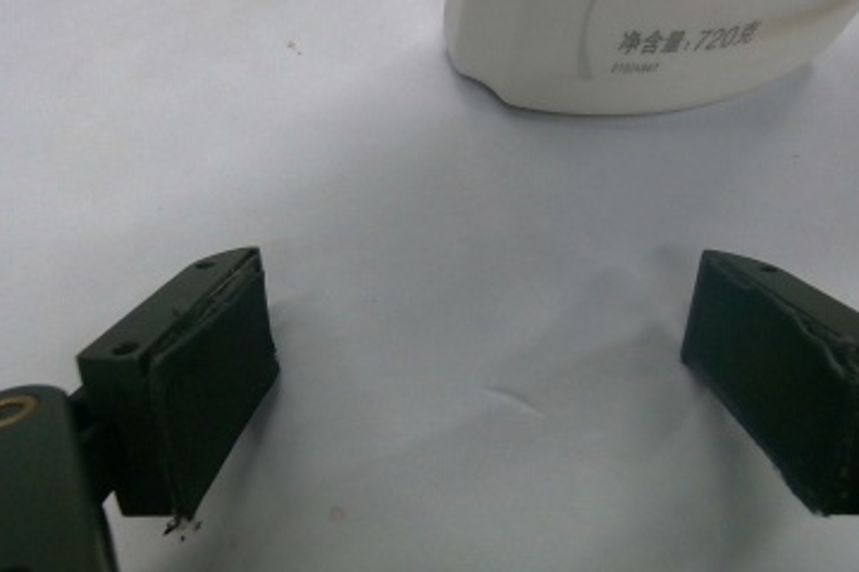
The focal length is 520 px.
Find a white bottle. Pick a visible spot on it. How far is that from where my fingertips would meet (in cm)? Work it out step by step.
Where the fingertips would meet: at (492, 295), depth ~ 11.2 cm
White bottle: at (571, 56), depth ~ 10.9 cm
Ahead = object depth - fingertip depth = 10.9 - 11.2 = -0.3 cm
Right of the fingertips ~ 1.7 cm
Down from the fingertips ~ -5.1 cm
Straight-line distance = sqrt(ahead**2 + right**2 + down**2) = sqrt((-0.3)**2 + 1.7**2 + (-5.1)**2) = 5.4 cm
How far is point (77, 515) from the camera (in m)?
0.048
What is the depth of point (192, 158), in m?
0.121
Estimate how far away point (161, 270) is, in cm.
10.9
